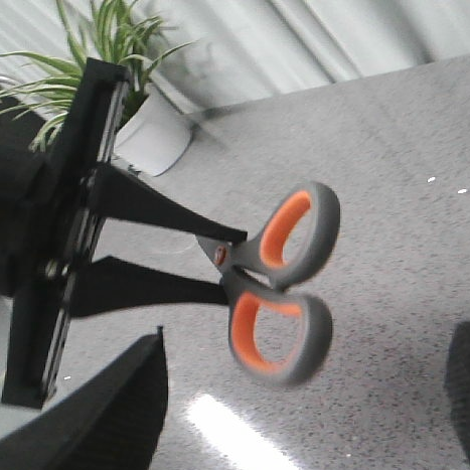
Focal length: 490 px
The remaining forward travel before the fingers are even with the scissors located at (280,283) is 9 cm.
I need to move sideways to line up with the scissors located at (280,283), and the move is 1 cm to the left.
